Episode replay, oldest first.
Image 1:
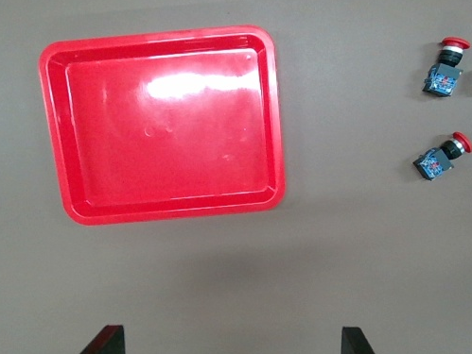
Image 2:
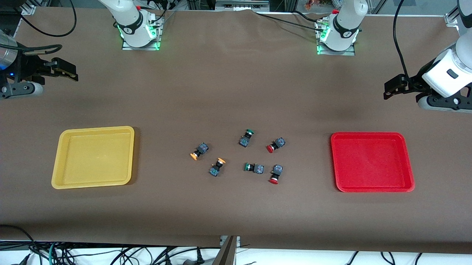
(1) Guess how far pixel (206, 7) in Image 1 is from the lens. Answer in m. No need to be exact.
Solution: 0.54
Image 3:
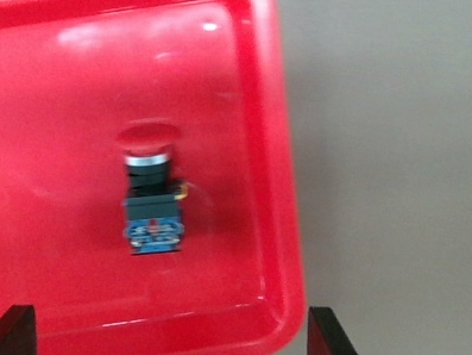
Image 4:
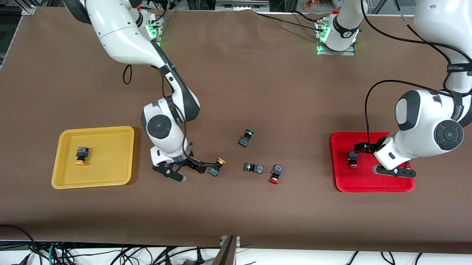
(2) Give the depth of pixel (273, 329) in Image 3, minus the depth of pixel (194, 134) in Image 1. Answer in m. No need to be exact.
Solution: -0.24
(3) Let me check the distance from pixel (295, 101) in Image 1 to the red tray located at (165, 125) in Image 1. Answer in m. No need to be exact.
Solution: 0.20
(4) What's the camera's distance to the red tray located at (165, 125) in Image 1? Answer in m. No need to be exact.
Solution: 0.56
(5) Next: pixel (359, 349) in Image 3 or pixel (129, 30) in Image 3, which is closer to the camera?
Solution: pixel (129, 30) in Image 3
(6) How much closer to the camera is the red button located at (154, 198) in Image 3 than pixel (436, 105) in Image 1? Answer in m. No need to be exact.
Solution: 0.26
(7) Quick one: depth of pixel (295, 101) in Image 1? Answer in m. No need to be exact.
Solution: 0.55
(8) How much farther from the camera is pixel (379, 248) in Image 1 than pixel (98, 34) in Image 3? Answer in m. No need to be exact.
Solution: 0.30
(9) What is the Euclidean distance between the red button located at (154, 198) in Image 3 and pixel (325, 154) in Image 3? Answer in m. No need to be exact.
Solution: 0.12
